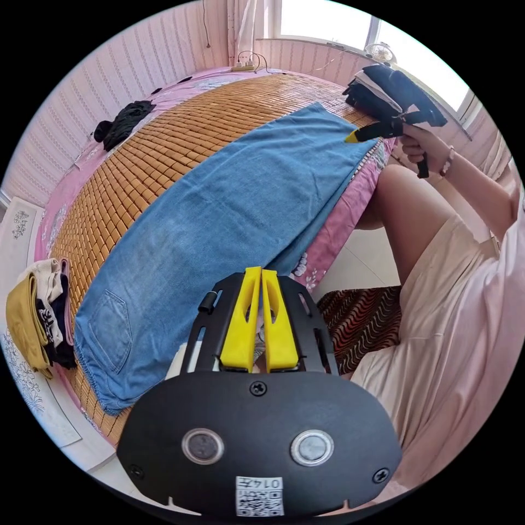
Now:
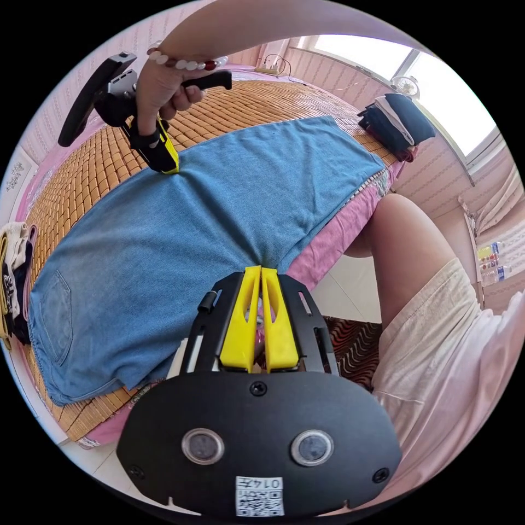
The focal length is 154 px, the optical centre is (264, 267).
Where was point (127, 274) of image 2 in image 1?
[177, 273]
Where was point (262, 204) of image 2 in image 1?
[276, 198]
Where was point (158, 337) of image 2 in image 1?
hidden
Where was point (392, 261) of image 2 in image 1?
[399, 226]
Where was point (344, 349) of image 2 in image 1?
[371, 314]
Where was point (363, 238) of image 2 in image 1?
[373, 210]
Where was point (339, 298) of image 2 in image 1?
[363, 273]
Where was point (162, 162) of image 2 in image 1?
moved
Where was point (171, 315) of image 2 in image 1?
hidden
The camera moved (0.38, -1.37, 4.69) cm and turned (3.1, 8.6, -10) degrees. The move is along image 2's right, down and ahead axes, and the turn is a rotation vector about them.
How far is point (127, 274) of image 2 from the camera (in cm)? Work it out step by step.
Match in image 1: (177, 273)
Lens distortion: too large to triangulate
Estimated depth ≈ 14.1 cm
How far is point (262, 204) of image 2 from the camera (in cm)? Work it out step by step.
Match in image 1: (276, 198)
Lens distortion: small
Corrected for the turn = (276, 198) rotated by (-3.1, -8.6, 10) degrees = (264, 209)
Parallax in y = 209 − 204 = 5 px, too small to triangulate
Estimated depth ≈ 20.1 cm
